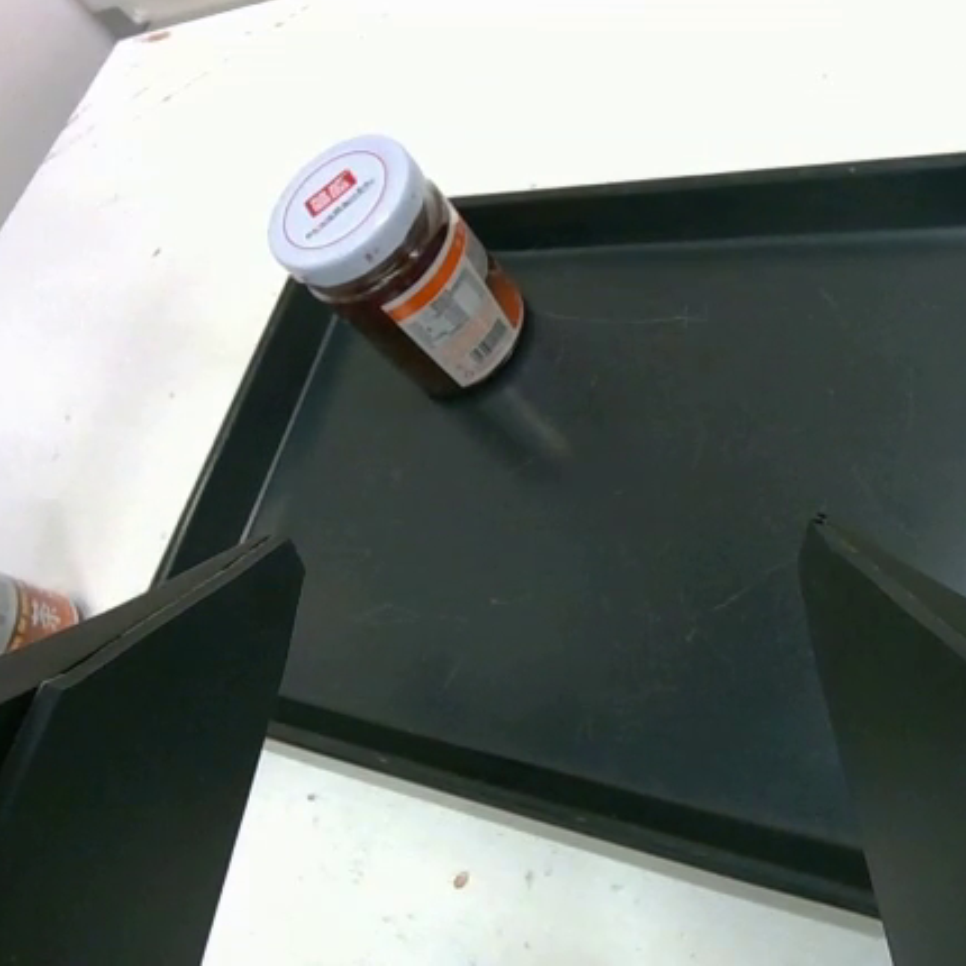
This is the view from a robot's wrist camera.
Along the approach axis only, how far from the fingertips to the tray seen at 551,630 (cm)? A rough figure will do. 7 cm
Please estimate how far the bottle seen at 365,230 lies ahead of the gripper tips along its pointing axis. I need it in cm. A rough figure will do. 17 cm
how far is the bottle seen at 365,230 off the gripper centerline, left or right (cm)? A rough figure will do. 7 cm left
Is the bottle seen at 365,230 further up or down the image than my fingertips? up
